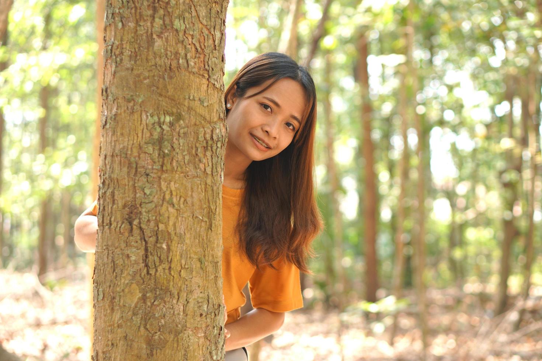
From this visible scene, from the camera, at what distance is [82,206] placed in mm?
16547

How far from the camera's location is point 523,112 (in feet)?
25.1

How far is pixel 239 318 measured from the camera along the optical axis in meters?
1.78

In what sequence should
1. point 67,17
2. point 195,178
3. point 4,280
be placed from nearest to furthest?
point 195,178
point 67,17
point 4,280

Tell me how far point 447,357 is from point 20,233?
16940 mm

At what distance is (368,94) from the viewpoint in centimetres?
882

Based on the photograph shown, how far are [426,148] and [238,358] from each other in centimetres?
955

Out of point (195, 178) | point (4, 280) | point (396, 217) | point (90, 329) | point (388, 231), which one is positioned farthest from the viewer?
point (388, 231)

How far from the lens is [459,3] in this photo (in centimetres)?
566

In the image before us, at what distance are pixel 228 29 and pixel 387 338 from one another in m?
5.53

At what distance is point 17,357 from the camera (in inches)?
97.9

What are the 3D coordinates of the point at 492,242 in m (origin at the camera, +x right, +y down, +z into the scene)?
(4.94, 1.39, 10.70)

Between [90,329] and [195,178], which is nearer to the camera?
[195,178]

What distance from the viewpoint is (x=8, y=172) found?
978 cm

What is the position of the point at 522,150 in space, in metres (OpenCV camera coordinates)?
(3.51, -0.42, 6.69)

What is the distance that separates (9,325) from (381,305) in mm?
4872

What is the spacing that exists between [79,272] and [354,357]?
7368mm

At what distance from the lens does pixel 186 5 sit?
3.57 ft

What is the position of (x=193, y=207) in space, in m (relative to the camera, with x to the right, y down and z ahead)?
(-0.18, 0.06, 1.09)

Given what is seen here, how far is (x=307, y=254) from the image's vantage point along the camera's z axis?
6.28 ft

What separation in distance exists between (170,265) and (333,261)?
10.9 meters

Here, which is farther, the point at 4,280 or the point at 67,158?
the point at 4,280

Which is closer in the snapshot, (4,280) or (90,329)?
(90,329)
